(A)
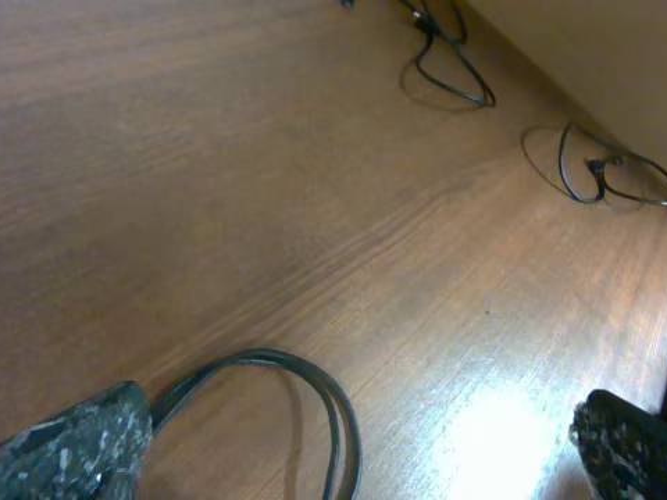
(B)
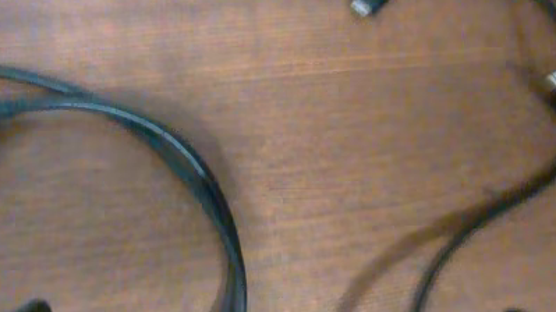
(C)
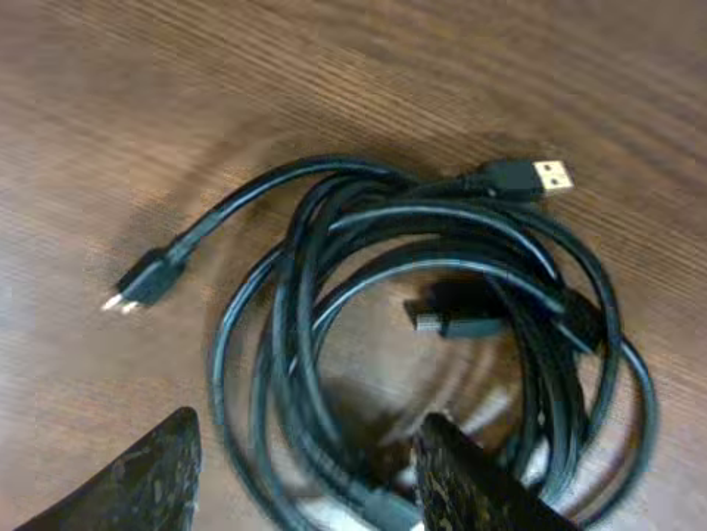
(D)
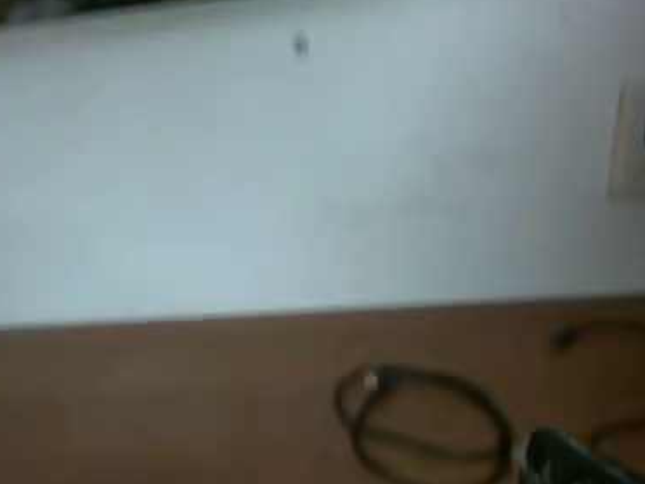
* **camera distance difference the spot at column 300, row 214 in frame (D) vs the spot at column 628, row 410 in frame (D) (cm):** 14.1
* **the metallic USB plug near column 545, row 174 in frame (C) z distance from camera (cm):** 17.5
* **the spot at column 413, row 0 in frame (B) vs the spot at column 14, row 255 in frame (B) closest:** spot at column 14, row 255 in frame (B)
